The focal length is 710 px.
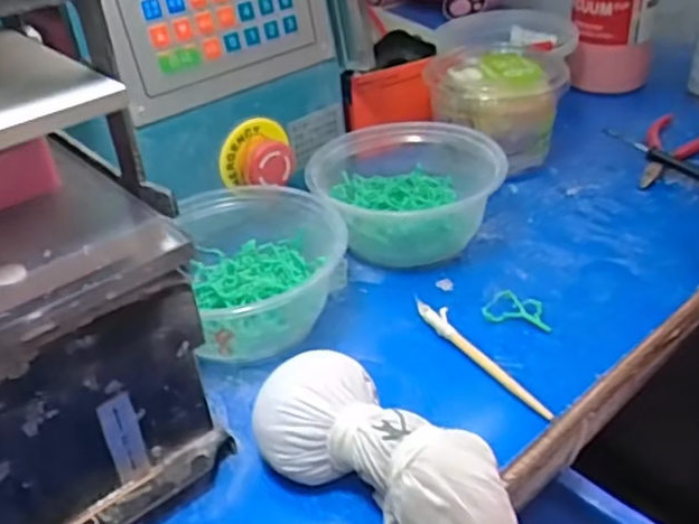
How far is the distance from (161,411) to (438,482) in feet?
0.435

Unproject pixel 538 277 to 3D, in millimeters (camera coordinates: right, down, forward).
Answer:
(124, 10, 464)

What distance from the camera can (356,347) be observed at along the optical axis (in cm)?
42.6

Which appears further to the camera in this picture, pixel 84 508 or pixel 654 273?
pixel 654 273

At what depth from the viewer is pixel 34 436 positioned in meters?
0.287

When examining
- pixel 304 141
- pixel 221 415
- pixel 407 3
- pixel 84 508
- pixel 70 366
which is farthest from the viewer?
pixel 407 3

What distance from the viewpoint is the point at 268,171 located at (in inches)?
19.60

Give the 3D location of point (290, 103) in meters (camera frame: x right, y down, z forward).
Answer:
(-0.043, -0.115, 0.511)

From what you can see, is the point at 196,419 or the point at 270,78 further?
the point at 270,78

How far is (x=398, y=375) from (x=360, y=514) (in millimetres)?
95

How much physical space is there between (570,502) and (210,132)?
0.326 m

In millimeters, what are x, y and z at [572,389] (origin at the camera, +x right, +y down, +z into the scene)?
(122, 69, 383)

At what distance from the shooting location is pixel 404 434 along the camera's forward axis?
0.312 metres

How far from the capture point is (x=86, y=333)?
285 millimetres

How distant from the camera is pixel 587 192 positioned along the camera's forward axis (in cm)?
54.7

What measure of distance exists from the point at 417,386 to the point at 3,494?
0.209 m

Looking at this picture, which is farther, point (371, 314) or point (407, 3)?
point (407, 3)

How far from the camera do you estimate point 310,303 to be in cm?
42.1

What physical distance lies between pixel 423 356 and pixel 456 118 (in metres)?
0.223

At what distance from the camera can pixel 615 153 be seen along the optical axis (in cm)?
58.8

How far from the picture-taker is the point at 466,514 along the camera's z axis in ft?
0.955

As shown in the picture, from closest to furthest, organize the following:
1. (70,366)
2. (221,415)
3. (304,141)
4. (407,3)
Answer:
(70,366) < (221,415) < (304,141) < (407,3)

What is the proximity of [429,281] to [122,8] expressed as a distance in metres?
0.254
